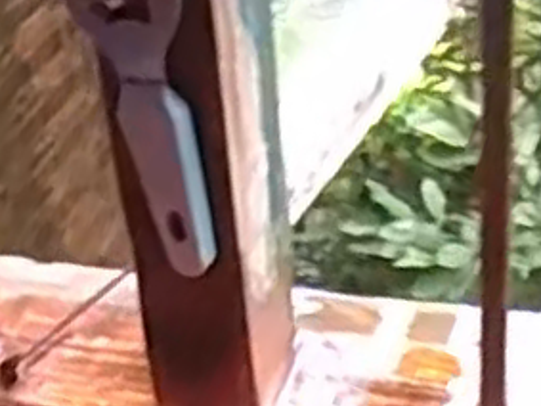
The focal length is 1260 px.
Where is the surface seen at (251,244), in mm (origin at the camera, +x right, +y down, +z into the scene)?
(-8, 18, 546)

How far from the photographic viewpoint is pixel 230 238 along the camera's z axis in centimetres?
53.0

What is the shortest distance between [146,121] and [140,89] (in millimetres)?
14

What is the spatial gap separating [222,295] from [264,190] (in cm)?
5.1

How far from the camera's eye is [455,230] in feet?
9.581

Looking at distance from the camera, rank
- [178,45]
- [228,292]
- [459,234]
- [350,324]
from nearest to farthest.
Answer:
[178,45] → [228,292] → [350,324] → [459,234]

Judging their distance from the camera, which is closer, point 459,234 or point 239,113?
point 239,113

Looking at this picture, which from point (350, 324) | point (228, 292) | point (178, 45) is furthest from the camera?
point (350, 324)

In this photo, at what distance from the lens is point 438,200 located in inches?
115.64

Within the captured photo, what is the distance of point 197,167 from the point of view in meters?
0.502

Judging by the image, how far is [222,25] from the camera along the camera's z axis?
489mm

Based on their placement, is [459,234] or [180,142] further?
[459,234]

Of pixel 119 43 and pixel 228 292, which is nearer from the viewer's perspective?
pixel 119 43

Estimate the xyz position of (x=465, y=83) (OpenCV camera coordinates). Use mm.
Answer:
(450, -275, 2945)

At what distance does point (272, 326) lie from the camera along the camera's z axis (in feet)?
1.914

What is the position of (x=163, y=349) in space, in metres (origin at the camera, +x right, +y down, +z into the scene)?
(-0.048, 0.066, 0.565)

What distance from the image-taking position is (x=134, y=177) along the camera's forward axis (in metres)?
0.511

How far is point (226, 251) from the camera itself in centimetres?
53.1

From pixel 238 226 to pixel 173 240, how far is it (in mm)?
30

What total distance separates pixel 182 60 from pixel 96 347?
0.214 m

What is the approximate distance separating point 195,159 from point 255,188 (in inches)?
1.97

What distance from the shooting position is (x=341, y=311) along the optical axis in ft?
2.542

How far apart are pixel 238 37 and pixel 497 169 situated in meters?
0.118
